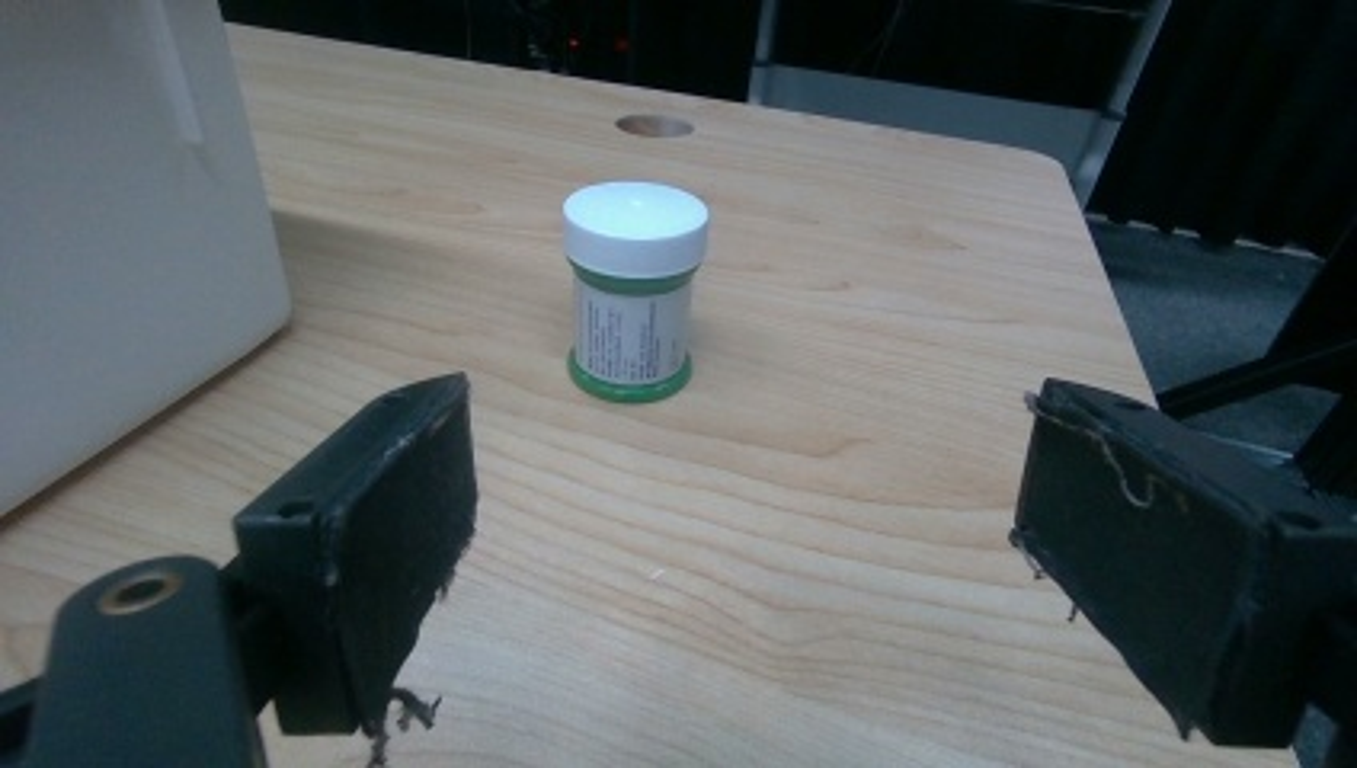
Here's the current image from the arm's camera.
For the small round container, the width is 32 mm.
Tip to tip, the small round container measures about 65 mm.
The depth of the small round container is 192 mm.
